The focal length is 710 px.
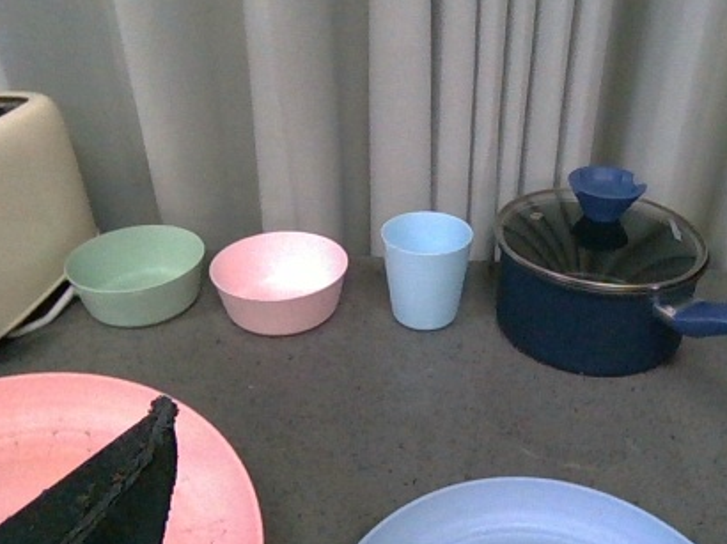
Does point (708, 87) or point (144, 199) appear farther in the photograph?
point (144, 199)

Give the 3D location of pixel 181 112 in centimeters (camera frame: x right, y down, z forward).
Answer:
(-16.7, -14.7, 66.3)

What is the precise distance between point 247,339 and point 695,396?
354 millimetres

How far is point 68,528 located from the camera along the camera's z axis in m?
0.075

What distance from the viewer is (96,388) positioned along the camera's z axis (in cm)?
44.3

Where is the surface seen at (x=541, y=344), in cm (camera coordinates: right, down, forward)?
(13.9, 5.7, 54.4)

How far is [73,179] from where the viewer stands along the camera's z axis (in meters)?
0.665

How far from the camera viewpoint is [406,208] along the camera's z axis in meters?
0.673

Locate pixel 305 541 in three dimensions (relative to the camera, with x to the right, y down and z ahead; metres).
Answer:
(-0.033, 0.158, 0.414)

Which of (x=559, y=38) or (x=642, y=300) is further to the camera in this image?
(x=559, y=38)

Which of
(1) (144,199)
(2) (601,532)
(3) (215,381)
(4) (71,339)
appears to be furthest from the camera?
(1) (144,199)

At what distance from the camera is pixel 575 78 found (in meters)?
0.594

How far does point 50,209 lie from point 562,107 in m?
0.458

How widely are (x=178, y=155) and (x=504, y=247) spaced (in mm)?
329

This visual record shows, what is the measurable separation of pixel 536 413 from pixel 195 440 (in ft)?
0.781

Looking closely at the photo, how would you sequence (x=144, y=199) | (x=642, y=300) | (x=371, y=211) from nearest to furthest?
(x=642, y=300) → (x=371, y=211) → (x=144, y=199)

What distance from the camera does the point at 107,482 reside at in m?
0.082

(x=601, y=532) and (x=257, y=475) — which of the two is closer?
(x=601, y=532)

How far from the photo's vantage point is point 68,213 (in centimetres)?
65.7

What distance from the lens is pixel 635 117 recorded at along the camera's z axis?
633 millimetres

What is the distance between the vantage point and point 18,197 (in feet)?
1.939

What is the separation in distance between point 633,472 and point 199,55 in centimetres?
50.2

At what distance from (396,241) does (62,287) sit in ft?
1.010
